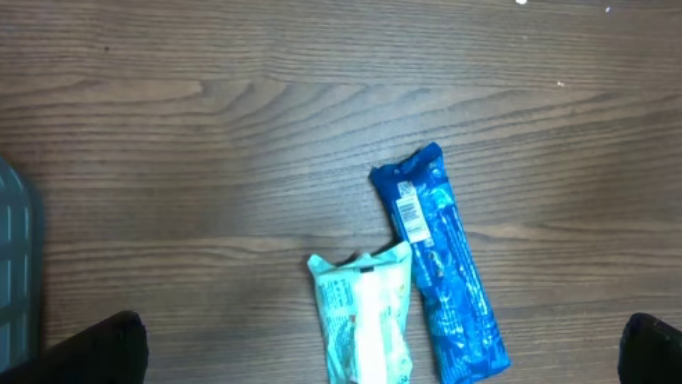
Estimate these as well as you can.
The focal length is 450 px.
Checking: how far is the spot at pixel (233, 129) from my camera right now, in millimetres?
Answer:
360 millimetres
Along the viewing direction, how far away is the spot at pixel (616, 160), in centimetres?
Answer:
39.7 centimetres
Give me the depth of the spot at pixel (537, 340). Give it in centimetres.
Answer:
38.6 centimetres
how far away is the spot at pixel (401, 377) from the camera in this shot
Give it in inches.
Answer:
13.5 inches
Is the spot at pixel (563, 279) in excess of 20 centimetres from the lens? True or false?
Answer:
True
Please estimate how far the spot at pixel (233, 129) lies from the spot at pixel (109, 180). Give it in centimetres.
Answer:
9.8 centimetres
